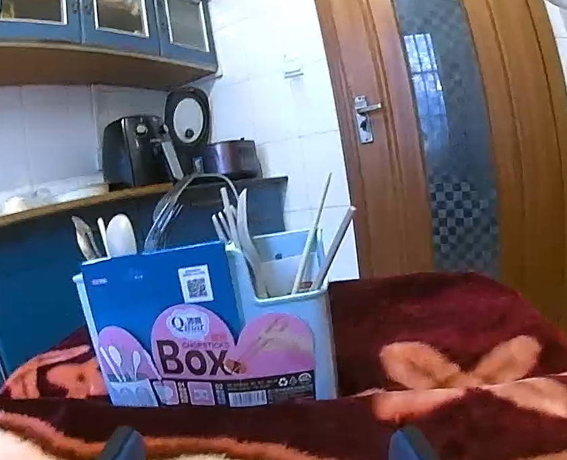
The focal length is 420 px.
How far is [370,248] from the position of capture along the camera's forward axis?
5.119 ft

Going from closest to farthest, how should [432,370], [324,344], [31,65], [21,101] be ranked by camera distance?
[324,344], [432,370], [31,65], [21,101]

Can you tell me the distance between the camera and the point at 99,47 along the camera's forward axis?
1175 millimetres

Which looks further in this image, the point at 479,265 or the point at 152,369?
the point at 479,265

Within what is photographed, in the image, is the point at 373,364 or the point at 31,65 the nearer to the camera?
the point at 373,364

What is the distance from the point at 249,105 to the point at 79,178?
75.5 centimetres

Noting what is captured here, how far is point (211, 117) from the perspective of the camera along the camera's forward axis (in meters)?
1.811

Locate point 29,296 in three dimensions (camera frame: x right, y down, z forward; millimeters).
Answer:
(-519, 112, 724)

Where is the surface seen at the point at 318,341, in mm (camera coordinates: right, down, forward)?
(24, 75, 269)

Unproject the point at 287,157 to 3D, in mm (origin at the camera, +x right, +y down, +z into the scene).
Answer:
(19, -300, 1690)

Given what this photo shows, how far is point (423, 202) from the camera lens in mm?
1449

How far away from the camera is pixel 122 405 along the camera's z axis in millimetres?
296

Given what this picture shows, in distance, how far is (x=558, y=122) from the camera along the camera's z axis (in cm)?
118.3

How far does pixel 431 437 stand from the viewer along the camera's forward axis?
0.649 feet

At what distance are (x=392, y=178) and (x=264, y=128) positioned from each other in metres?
0.571

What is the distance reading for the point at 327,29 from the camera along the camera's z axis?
1.497 metres

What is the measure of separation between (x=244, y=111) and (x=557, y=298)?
144.8 centimetres

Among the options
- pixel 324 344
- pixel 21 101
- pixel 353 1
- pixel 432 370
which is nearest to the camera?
pixel 324 344

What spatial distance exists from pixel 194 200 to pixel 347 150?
63.1cm

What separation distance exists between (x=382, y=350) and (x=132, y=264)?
8.32 inches

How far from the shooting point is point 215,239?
4.280 feet

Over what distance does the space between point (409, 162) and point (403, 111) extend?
189 millimetres
